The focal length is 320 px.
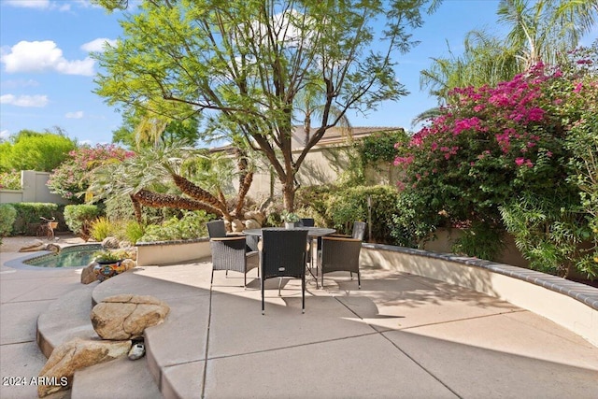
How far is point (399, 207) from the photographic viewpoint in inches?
250

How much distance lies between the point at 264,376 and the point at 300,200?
7.03 m

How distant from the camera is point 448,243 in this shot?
6523 mm

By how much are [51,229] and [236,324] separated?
513 inches

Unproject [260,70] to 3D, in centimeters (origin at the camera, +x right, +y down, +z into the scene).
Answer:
(-81, -271, 663)

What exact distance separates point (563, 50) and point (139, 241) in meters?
13.5

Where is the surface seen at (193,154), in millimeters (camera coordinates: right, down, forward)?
(-3145, -1342, 9438)

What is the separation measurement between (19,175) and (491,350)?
20.4m

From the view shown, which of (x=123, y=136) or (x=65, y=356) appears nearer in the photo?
(x=65, y=356)

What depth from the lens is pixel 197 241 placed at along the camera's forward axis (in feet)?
24.2

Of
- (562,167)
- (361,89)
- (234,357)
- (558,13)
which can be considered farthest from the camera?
(558,13)

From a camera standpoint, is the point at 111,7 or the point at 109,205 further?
the point at 109,205

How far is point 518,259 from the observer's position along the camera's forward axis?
19.2ft

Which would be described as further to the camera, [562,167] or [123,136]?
[123,136]

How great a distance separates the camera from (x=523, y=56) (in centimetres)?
1188

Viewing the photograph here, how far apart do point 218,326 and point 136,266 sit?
4057 mm

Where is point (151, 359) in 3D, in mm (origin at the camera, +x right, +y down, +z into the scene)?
(-1283, 1393, 2750)

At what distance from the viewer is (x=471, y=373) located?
2.43 metres

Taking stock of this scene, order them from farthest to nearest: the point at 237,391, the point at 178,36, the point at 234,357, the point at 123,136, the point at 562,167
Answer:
the point at 123,136 > the point at 178,36 > the point at 562,167 > the point at 234,357 > the point at 237,391

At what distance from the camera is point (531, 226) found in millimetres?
4473

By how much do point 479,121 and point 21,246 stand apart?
1413cm

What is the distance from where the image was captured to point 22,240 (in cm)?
1227

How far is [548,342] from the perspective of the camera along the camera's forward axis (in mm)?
2975
